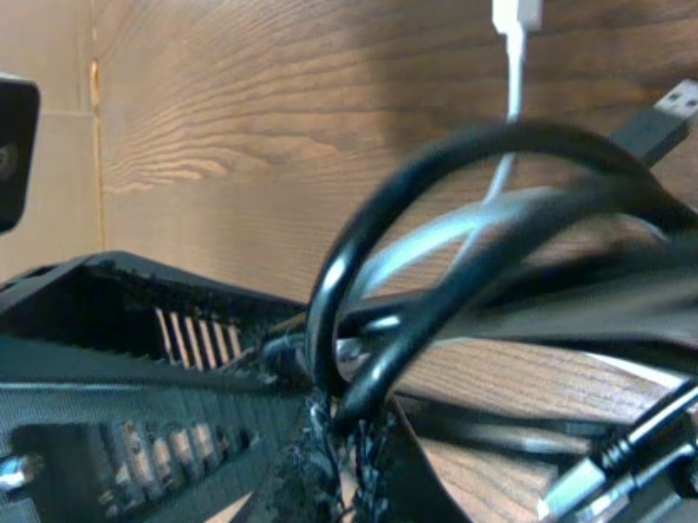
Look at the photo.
In the comparison between pixel x=321, y=498 and pixel x=12, y=134, the closer to the camera is pixel x=321, y=498.
In the comparison between pixel x=254, y=205 and pixel x=683, y=86, the closer to the camera is pixel x=683, y=86.
In the comparison between pixel x=564, y=25 and pixel x=39, y=416, the closer to the camera is pixel x=39, y=416.
Relative to the camera, pixel x=31, y=310 sits at a depth of 14.6cm.
The straight-line distance between pixel x=31, y=310 and pixel x=564, y=25 is 19.9cm.
